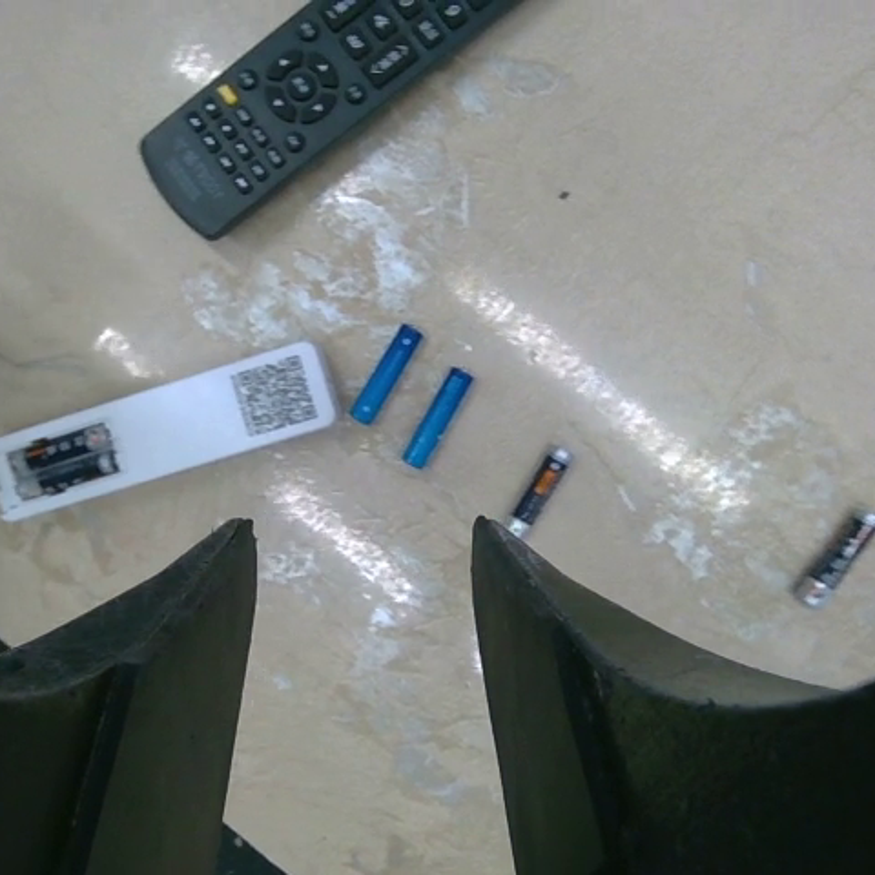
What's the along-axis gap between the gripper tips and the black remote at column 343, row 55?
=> Around 19.8 cm.
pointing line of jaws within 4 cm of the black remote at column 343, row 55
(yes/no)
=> Yes.
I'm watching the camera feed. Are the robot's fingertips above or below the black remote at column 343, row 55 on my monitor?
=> Below.
